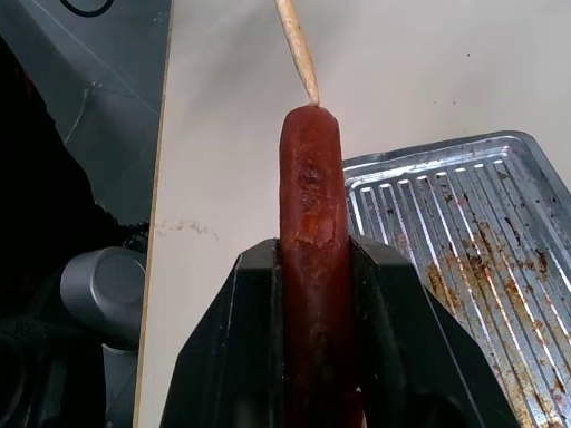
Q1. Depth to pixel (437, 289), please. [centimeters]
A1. 24.2 cm.

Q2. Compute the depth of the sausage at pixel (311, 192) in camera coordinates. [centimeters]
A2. 9.4 cm.

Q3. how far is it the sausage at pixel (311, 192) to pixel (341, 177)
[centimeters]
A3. 1.1 cm.

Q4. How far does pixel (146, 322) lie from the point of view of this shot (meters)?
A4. 0.277 m.

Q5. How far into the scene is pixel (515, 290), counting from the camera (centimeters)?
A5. 23.2 cm.

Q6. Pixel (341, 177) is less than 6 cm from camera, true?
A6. No.

